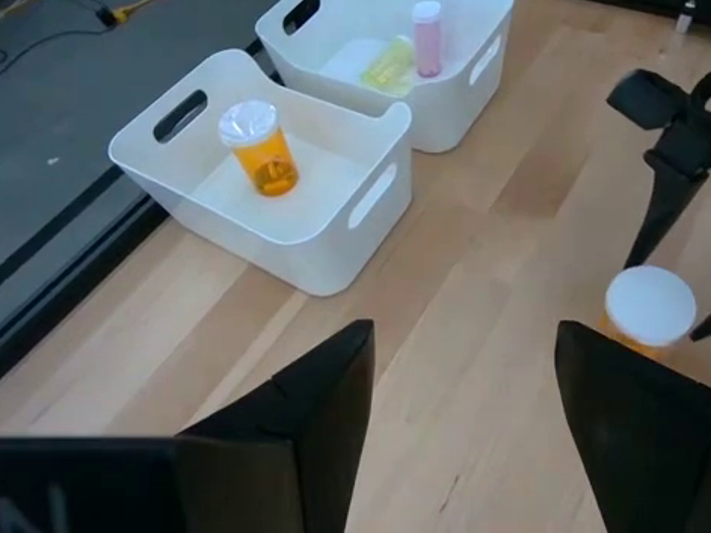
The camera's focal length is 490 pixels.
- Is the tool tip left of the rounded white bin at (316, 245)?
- No.
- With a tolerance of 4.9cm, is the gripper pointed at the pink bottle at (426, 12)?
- No.
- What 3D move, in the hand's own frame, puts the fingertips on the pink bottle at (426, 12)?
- It's 0.6cm left, 11.9cm up and 38.9cm forward in the gripper's frame.
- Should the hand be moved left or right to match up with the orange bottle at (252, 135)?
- Looks like left.
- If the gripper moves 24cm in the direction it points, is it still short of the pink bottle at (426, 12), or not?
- Yes.
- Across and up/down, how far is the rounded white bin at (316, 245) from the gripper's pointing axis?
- Shift 7.4cm left and 3.6cm down.
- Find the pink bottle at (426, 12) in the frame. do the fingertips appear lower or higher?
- In the frame, the fingertips appear lower than the pink bottle at (426, 12).
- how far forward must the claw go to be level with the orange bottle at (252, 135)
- Close to 27.0cm.
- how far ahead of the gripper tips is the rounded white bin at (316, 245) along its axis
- Something like 19.0cm.
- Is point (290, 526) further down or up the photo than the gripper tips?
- Point (290, 526) is further down in the photo.
